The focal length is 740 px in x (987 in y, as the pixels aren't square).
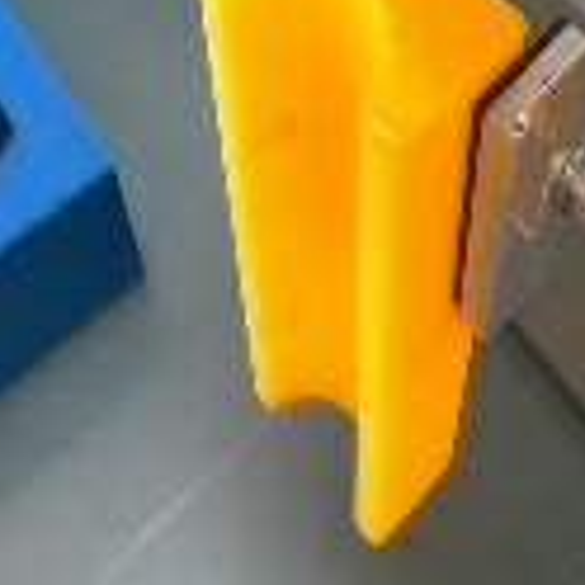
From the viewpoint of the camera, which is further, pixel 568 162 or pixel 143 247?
pixel 143 247

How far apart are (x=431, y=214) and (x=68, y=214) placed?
189 mm

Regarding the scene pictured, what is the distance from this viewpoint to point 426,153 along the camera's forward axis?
0.104 metres

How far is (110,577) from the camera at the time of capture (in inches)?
10.09

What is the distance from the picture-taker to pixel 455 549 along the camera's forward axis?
251 mm

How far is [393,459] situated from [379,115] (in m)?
0.066

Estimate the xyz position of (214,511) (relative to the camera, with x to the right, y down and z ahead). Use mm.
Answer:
(-27, 59, 264)

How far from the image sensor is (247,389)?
28.6cm

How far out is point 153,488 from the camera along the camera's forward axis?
0.270 meters

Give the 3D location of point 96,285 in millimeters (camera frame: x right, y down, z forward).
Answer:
(-77, -2, 299)

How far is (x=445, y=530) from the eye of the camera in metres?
0.254

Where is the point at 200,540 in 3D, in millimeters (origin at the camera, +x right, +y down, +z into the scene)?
(-32, 65, 260)

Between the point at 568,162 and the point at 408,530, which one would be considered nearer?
the point at 568,162

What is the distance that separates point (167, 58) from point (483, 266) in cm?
28.6

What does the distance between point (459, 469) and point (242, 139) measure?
0.162 meters

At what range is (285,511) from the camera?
0.262 metres

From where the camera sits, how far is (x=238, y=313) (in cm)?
30.2

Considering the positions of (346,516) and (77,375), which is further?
(77,375)

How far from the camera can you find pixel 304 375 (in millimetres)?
179

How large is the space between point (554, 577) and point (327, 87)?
0.174 metres

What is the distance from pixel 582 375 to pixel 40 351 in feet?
0.681

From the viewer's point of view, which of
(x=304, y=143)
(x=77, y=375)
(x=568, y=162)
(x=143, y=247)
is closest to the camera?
(x=568, y=162)

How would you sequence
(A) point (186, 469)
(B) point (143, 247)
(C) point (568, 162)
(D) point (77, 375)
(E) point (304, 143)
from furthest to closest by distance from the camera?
(B) point (143, 247), (D) point (77, 375), (A) point (186, 469), (E) point (304, 143), (C) point (568, 162)
